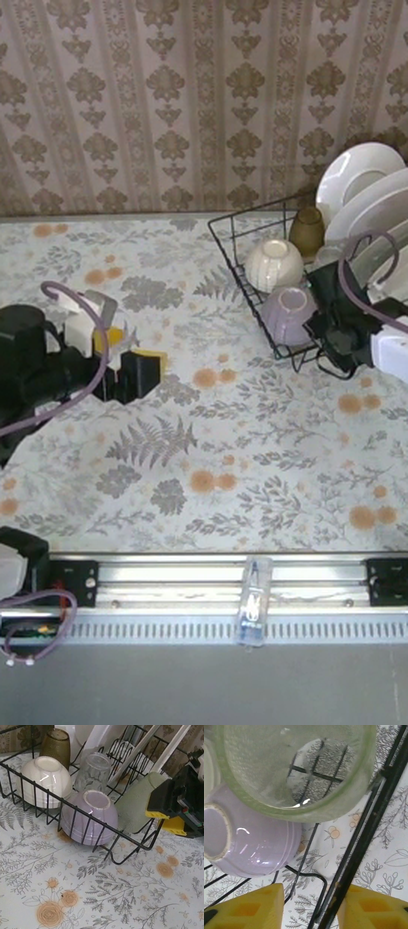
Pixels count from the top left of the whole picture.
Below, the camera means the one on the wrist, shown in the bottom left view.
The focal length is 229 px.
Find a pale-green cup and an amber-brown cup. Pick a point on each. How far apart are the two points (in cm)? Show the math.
Pale-green cup: pixel (138, 806), depth: about 47.1 cm
Amber-brown cup: pixel (56, 747), depth: about 47.7 cm
Offset in the image plane: about 21.3 cm
Depth offset = 47.7 - 47.1 = 0.6 cm
Distance = sqrt(offset in the image plane^2 + depth offset^2) = sqrt(21.3^2 + 0.6^2) = 21.3 cm
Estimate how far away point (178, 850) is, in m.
0.543
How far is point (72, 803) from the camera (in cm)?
41.3
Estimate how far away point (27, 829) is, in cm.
43.5
